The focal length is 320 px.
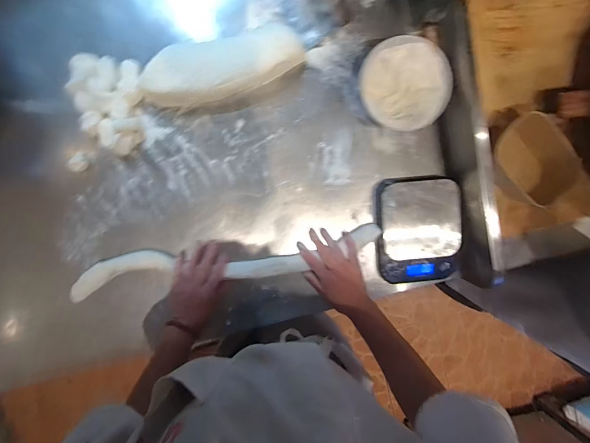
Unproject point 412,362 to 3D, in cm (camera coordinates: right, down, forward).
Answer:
(18.5, 22.3, 50.4)

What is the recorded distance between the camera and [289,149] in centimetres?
59.0

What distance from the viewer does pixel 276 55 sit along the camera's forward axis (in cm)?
54.9

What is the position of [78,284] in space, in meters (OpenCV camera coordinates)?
(-0.376, 0.110, 0.556)

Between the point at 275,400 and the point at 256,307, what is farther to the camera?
the point at 256,307

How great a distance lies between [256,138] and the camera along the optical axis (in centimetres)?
58.5

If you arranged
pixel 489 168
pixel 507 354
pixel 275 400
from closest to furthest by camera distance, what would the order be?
pixel 275 400 < pixel 489 168 < pixel 507 354

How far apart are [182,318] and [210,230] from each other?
162mm

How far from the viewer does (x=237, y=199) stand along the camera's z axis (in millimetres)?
596

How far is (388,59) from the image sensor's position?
530mm

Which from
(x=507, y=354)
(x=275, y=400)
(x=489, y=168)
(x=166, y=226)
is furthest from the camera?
(x=507, y=354)

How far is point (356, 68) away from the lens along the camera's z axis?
1.866 feet

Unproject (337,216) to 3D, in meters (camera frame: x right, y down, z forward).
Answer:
(0.082, -0.010, 0.611)

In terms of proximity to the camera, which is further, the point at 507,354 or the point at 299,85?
the point at 507,354

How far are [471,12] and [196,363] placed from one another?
722mm

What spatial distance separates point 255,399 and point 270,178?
14.99 inches

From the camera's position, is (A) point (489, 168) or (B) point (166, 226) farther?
(B) point (166, 226)

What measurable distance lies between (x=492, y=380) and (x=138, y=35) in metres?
1.732

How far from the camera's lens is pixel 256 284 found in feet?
1.999

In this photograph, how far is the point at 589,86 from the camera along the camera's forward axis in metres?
0.563

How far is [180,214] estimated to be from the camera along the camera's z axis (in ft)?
1.926

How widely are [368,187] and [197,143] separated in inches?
12.82

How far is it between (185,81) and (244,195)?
21.4 cm
